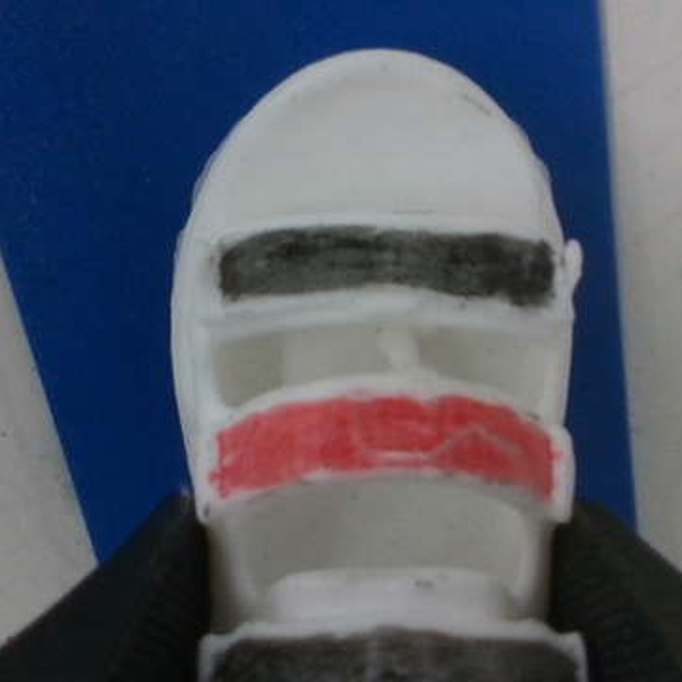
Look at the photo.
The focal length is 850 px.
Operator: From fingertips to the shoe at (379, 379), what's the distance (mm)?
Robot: 39 mm.
